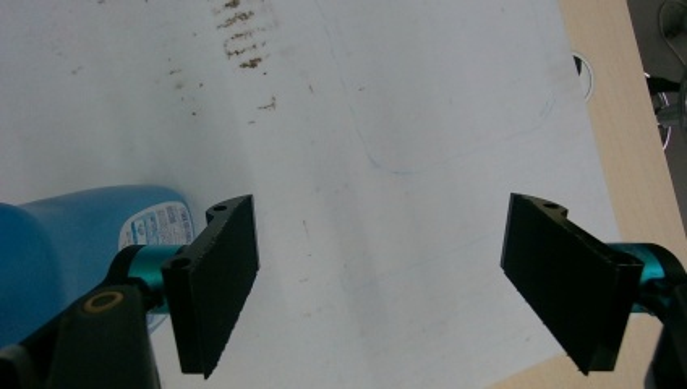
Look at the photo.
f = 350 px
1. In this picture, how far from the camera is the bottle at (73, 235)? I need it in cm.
11.8 centimetres.
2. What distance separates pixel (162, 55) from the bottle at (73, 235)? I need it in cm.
18.1 centimetres.
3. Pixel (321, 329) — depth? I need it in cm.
27.9 centimetres.
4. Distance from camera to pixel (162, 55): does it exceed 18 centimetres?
Yes.
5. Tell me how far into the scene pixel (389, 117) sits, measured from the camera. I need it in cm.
28.2 centimetres.
